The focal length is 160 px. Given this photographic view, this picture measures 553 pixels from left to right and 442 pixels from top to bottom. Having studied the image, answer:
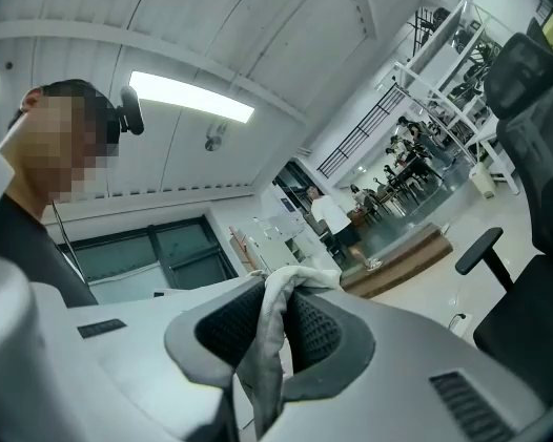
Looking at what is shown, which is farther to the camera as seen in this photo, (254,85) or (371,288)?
(371,288)

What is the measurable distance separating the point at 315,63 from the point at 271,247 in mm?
2877

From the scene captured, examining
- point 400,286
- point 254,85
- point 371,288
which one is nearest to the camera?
point 254,85

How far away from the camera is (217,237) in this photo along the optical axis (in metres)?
2.721

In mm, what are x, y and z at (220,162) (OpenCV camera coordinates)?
(-926, -954, 2407)

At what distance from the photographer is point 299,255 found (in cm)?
274.5

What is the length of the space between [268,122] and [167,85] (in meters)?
1.729

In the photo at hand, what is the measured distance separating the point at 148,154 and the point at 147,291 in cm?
180.5

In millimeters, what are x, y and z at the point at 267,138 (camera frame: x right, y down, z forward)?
(-157, -1471, 2588)

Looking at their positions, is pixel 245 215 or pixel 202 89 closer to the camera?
pixel 202 89

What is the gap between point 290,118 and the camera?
245.3 centimetres

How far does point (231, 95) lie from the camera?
4.947ft

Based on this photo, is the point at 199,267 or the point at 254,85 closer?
the point at 254,85

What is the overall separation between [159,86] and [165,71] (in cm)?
38.4

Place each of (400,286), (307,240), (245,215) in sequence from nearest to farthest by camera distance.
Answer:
(400,286)
(307,240)
(245,215)

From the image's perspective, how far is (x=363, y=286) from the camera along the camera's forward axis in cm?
226.3

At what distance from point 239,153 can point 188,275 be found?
83.93 inches

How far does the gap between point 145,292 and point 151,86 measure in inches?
93.66

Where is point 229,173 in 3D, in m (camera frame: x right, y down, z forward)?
(-0.883, -0.881, 2.832)

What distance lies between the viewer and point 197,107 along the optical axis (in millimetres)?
1113

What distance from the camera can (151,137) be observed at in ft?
4.402

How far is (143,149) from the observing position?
139.1cm

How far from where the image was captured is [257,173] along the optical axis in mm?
3396
